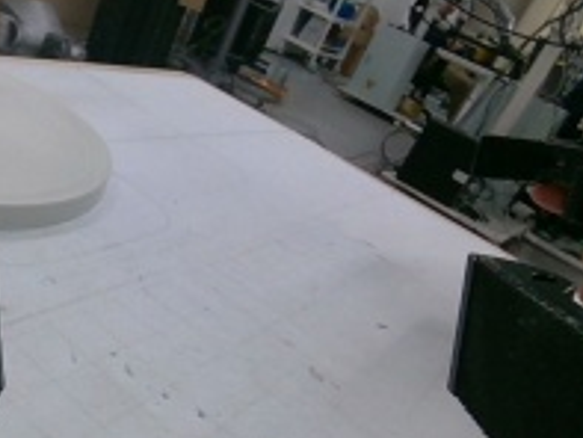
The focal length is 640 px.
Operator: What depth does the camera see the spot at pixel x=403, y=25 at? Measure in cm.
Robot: 540.6 centimetres.
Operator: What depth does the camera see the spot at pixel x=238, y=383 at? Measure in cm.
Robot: 25.5 centimetres.
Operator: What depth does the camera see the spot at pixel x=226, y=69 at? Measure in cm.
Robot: 404.0 centimetres.
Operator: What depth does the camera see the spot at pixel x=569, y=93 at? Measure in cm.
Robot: 342.4 centimetres.
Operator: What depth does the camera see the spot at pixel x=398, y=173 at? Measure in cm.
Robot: 343.7 centimetres.
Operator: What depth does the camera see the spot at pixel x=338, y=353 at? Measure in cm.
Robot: 31.6 centimetres.
